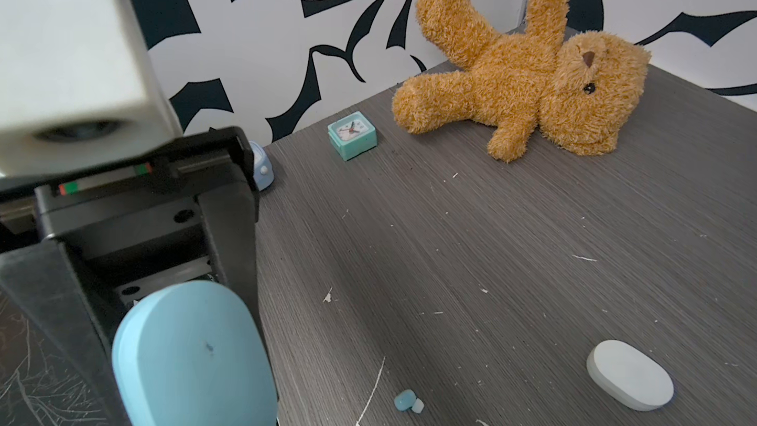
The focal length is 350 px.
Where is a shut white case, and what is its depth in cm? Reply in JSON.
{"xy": [630, 382], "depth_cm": 29.5}
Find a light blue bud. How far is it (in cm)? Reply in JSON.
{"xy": [404, 400], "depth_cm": 33.4}
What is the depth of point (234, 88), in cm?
60.5
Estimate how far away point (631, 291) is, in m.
0.364
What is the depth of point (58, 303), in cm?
11.2
